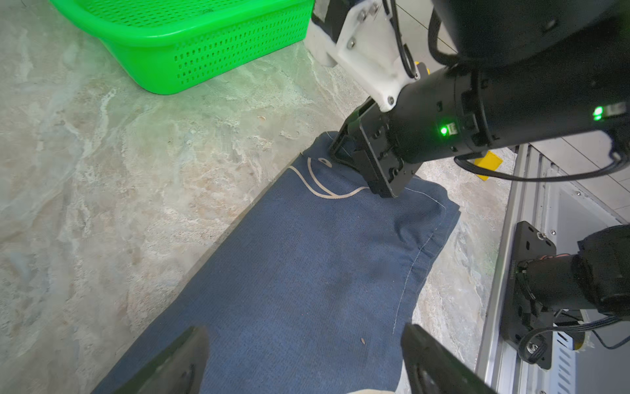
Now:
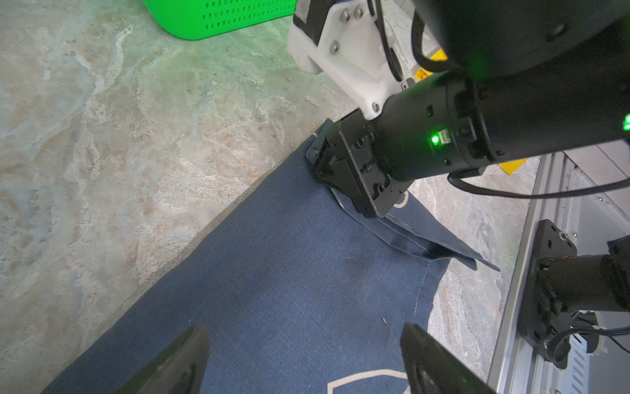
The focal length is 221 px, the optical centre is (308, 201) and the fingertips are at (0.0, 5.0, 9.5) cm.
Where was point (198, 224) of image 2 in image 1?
[183, 267]
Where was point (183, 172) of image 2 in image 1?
[167, 219]
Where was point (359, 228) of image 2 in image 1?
[337, 252]
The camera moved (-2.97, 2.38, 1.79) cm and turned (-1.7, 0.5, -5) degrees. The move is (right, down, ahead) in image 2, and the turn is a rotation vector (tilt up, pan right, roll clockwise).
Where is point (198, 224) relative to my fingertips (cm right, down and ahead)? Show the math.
Same point in image 1: (183, 267)
Lens distortion: small, but non-square pixels can throw off triangulation
Depth by eye: about 19.6 cm
Right of the camera: about -9.8 cm
Down from the camera: about 1.8 cm
From the fingertips = (right, down, depth) - fingertips = (-9.8, 1.8, 19.6) - (0.0, 5.0, 9.5) = (-9.8, -3.2, 10.1) cm
Is that point where the fingertips would close? no
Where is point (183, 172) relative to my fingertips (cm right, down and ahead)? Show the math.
Same point in image 1: (167, 219)
Lens distortion: small, but non-square pixels can throw off triangulation
Depth by eye: about 20.5 cm
Right of the camera = (x - centre x) * depth / focal length = (183 - 308) * 20.5 / 221 = -11.6 cm
Down from the camera = (y - centre y) * depth / focal length = (172 - 201) * 20.5 / 221 = -2.7 cm
From the fingertips = (right, down, depth) - fingertips = (-11.6, -2.7, 20.5) - (0.0, 5.0, 9.5) = (-11.6, -7.7, 11.0) cm
Is that point where the fingertips would close? no
